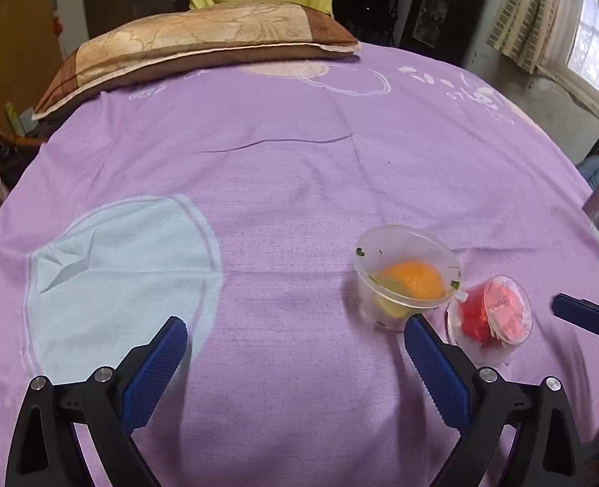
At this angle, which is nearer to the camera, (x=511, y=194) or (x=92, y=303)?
(x=92, y=303)

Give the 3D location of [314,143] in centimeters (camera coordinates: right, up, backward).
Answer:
(1.3, 8.8, -22.6)

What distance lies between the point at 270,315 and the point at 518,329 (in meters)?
0.138

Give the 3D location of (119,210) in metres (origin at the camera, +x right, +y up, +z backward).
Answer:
(-0.132, 0.024, -0.165)

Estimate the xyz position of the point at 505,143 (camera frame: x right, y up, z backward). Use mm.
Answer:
(310, 149, -294)

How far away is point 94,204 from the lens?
0.166 meters

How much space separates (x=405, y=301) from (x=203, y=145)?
0.202m

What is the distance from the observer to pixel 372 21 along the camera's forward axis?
64.86 inches

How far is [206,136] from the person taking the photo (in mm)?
224

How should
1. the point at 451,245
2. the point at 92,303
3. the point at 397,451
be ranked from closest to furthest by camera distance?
the point at 397,451 → the point at 92,303 → the point at 451,245

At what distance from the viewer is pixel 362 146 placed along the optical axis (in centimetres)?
23.2

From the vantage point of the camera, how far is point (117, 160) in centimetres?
19.9

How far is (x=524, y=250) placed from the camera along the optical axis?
0.174m

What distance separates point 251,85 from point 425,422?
1.254ft

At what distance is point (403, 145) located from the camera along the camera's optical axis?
24.2 cm

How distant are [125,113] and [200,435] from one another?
344 millimetres

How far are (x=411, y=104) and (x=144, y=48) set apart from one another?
407mm

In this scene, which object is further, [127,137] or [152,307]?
[127,137]

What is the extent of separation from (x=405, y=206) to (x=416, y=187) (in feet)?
0.100

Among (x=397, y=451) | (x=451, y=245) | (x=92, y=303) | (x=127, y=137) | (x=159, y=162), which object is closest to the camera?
(x=397, y=451)

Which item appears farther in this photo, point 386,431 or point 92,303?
point 92,303

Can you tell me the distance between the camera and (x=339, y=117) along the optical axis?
262mm

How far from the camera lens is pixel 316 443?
9.7 centimetres
